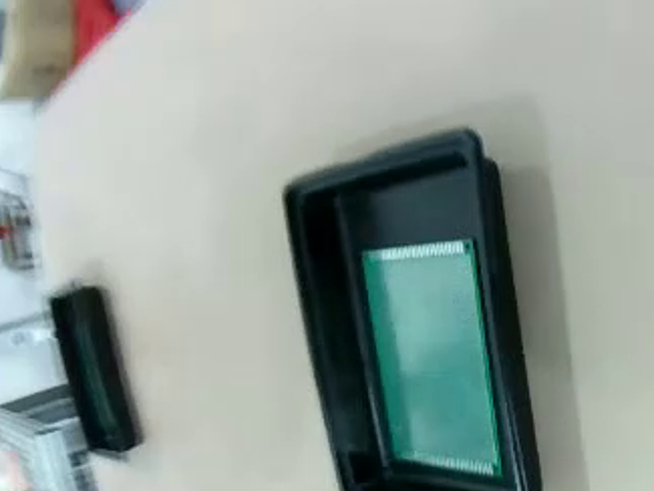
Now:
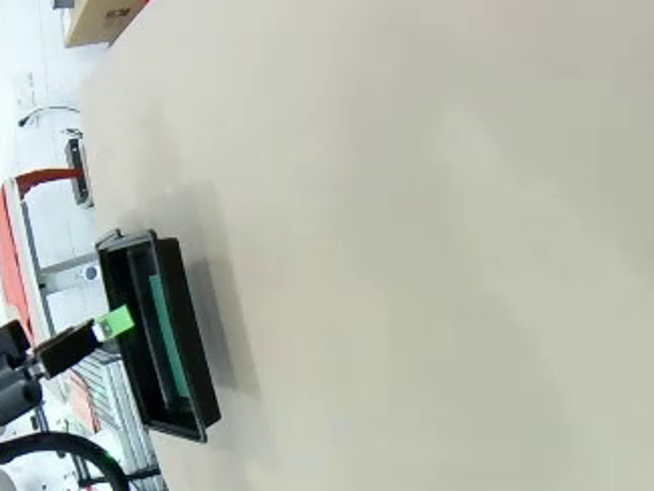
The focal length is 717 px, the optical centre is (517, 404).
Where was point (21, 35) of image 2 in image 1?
out of view
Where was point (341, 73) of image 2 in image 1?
[381, 88]
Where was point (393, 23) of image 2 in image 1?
[456, 29]
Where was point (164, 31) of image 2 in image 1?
[137, 56]
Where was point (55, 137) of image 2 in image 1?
out of view
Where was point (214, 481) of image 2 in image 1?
out of view
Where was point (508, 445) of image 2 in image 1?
out of view
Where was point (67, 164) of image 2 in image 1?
out of view
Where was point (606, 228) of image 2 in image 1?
out of view
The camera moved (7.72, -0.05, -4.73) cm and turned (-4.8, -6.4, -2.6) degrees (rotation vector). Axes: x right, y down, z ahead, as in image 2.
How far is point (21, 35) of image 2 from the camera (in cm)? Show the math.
In image 1: out of view, so can't triangulate
Estimated depth ≈ 242.6 cm
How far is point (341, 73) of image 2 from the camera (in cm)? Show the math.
In image 1: (381, 88)
Lens distortion: too large to triangulate
Estimated depth ≈ 37.5 cm
